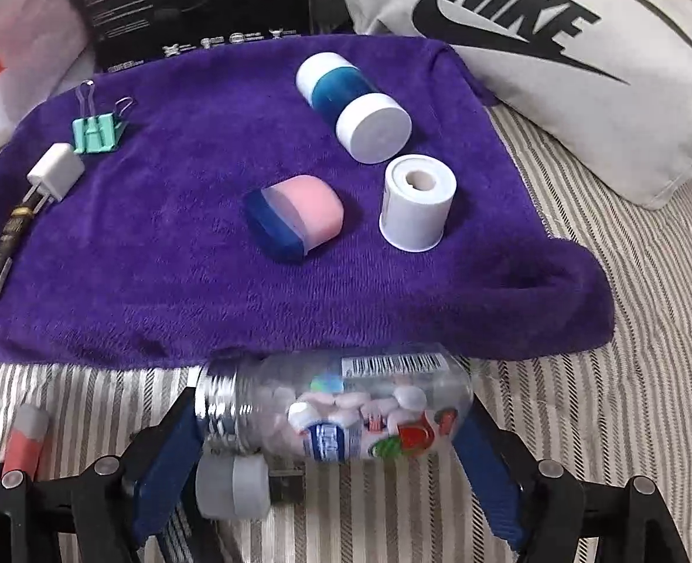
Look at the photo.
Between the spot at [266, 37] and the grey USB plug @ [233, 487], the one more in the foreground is the grey USB plug @ [233, 487].
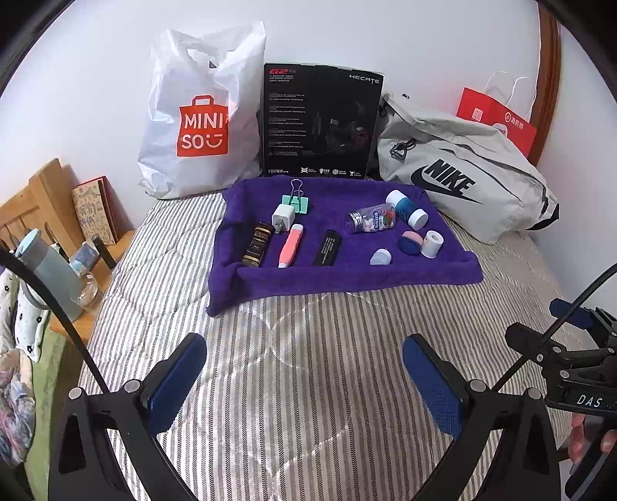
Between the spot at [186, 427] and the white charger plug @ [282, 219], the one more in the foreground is the spot at [186, 427].
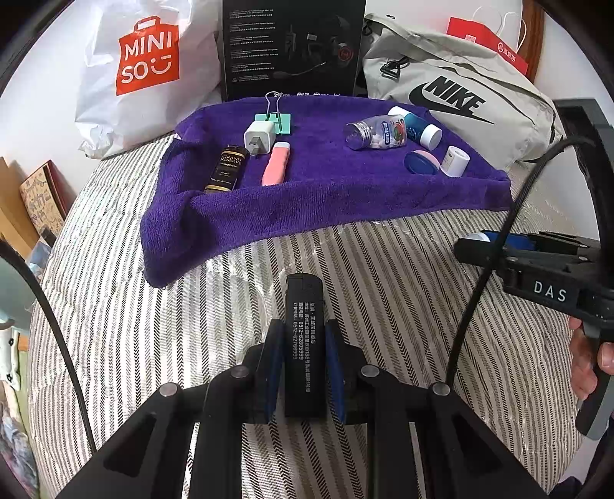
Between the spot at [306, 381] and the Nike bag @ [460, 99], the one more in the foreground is the spot at [306, 381].
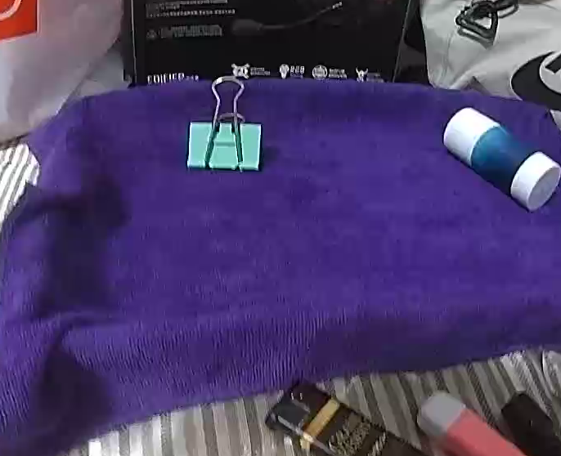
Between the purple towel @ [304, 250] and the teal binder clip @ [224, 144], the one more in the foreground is the purple towel.
